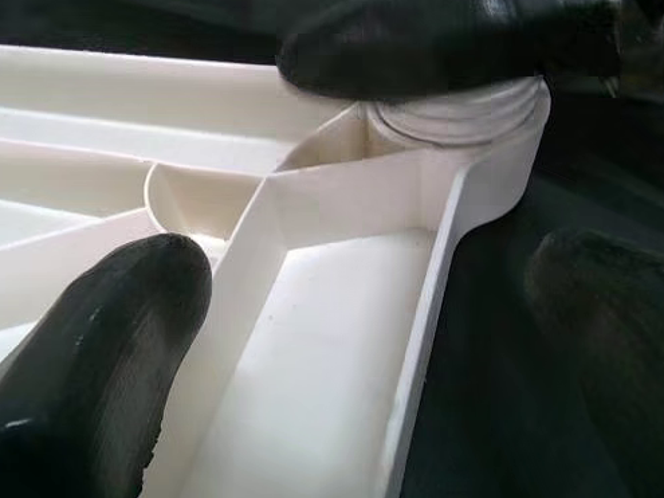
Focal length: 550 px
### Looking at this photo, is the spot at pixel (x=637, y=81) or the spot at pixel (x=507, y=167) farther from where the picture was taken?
I think the spot at pixel (x=507, y=167).

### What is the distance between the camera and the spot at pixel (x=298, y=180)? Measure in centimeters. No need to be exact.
14 centimeters or so.

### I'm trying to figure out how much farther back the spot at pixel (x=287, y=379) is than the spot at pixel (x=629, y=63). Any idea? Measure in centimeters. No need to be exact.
Around 3 centimeters deeper.

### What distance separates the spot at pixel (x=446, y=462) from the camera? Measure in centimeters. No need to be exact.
Estimated at 12 centimeters.

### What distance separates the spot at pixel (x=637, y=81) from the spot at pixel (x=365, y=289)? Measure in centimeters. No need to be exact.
8 centimeters or so.

